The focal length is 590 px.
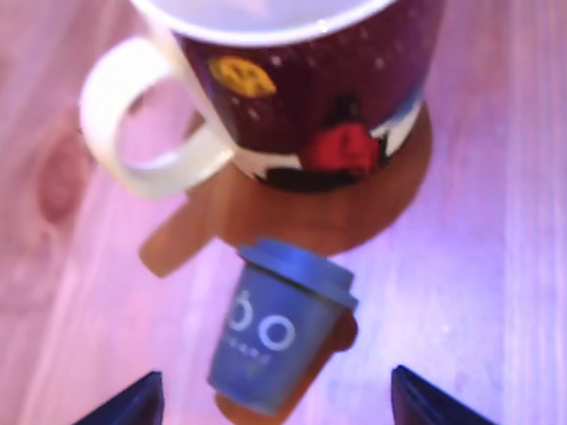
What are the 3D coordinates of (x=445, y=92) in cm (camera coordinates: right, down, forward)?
(5.4, -4.0, 20.6)

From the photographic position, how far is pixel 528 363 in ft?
0.54

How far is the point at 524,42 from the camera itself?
210mm

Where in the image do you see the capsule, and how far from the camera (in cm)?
(278, 329), 15.1 cm

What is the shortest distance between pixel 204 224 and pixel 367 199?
0.05 m

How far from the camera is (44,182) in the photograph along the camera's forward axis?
214mm

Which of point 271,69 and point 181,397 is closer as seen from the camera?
point 271,69

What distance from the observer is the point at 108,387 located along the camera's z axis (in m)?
0.18

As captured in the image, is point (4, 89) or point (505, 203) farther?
point (4, 89)

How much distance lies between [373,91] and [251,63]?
0.04m

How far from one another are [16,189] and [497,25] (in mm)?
181

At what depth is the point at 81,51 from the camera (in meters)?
0.24

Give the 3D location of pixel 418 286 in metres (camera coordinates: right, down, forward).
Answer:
(0.040, 0.022, 0.178)

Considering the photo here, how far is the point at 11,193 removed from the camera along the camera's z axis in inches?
8.44

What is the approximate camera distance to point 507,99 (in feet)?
0.66

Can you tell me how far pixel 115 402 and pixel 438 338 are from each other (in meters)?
0.10

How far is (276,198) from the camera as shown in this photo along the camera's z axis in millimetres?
198

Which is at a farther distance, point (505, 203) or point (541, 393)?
point (505, 203)
